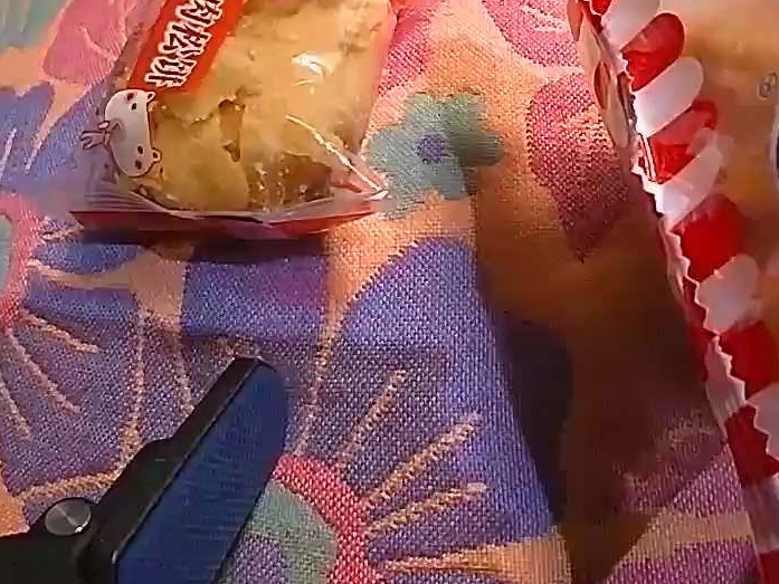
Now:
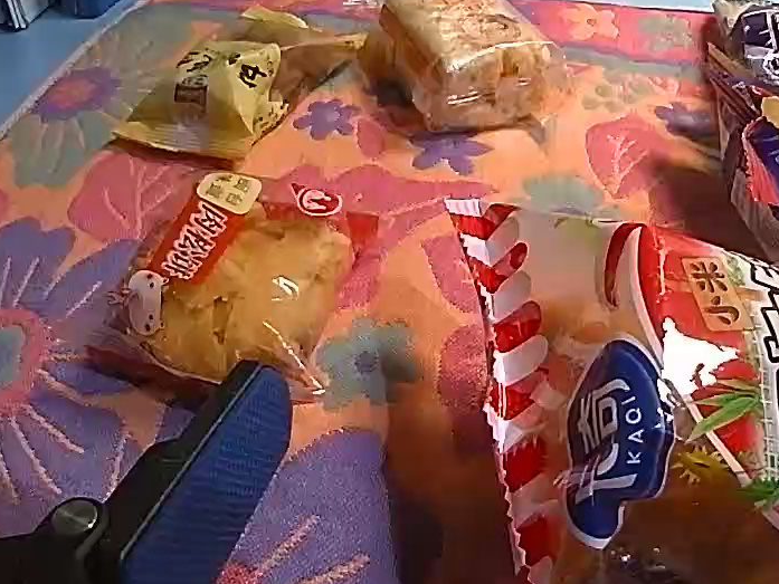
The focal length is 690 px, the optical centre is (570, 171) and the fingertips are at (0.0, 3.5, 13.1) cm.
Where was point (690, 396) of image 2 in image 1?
out of view
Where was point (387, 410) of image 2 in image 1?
[469, 205]
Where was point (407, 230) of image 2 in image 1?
out of view
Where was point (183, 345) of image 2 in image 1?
[188, 175]
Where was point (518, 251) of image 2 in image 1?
out of view
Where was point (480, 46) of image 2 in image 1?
out of view
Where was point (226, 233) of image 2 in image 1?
[224, 20]
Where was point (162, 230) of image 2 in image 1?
[142, 36]
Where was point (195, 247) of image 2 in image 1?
[185, 45]
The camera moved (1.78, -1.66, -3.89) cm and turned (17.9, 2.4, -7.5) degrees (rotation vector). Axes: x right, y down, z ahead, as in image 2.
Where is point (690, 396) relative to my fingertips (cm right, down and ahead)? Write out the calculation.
In image 1: out of view, so can't triangulate
Estimated depth ≈ 10.0 cm
Right of the camera ≈ 1.8 cm
Down from the camera ≈ 3.4 cm
Offset = (right, down, depth) - fingertips = (1.8, 3.4, 10.0) - (0.0, 3.5, 13.1) = (1.8, -0.1, -3.1) cm
Between the fingers? maybe
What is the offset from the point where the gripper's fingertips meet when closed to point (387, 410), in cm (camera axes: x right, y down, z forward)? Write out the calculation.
In image 1: (469, 205)
Lens distortion: too large to triangulate
Estimated depth ≈ 15.9 cm
Right of the camera ≈ -4.5 cm
Down from the camera ≈ 5.9 cm
Offset = (right, down, depth) - fingertips = (-4.5, 5.9, 15.9) - (0.0, 3.5, 13.1) = (-4.5, 2.4, 2.8) cm
Between the fingers? no
